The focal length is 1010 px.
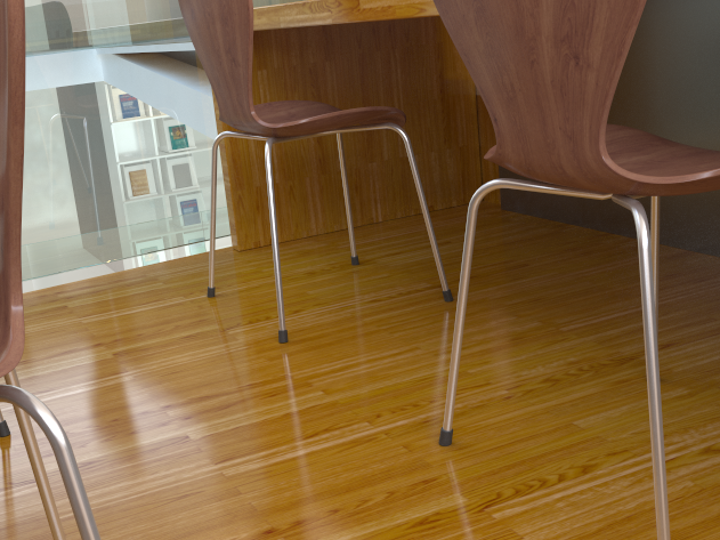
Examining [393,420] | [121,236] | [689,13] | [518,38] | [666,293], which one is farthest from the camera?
[121,236]

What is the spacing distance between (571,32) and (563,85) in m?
0.06

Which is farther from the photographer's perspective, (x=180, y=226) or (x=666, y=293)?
(x=180, y=226)

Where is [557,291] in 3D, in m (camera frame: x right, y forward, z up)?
(0.39, 2.02, -0.04)

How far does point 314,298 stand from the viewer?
2.14m

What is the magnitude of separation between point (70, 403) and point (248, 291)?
0.65 metres

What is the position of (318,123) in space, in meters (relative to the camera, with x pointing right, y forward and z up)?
(-0.08, 1.86, 0.27)

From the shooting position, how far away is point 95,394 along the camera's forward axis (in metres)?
1.70

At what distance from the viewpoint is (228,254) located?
2.62 meters

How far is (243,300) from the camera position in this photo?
2.17 meters

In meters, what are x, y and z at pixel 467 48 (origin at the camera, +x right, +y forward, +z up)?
(0.12, 1.18, 0.26)

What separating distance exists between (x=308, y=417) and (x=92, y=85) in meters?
1.25

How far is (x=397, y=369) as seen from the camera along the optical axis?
1.68 meters

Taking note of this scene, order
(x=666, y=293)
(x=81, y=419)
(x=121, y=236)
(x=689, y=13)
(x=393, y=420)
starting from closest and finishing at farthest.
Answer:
1. (x=393, y=420)
2. (x=81, y=419)
3. (x=666, y=293)
4. (x=689, y=13)
5. (x=121, y=236)

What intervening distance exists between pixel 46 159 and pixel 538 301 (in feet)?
3.97

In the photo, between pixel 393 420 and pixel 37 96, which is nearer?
pixel 393 420

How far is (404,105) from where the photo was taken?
9.11ft

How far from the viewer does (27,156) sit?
2355 millimetres

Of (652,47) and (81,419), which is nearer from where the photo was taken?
(81,419)

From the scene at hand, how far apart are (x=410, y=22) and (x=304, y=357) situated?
1.28 meters

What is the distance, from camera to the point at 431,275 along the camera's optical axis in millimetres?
2224

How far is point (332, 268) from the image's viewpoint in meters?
2.36

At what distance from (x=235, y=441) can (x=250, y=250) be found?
4.00 feet
